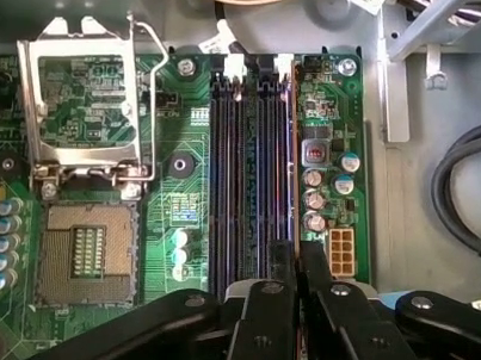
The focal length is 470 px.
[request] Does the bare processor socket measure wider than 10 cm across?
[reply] Nope
